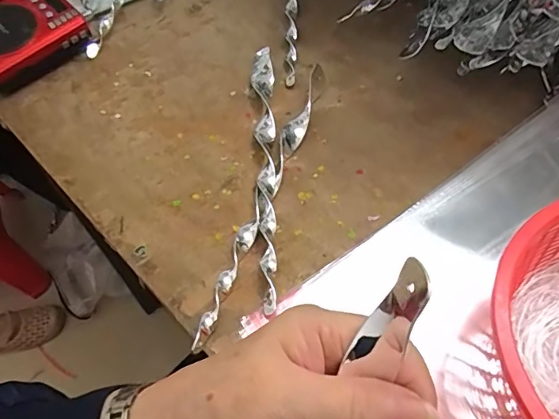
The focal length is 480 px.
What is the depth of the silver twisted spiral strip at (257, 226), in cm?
40.6
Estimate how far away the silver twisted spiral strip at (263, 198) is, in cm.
42.3
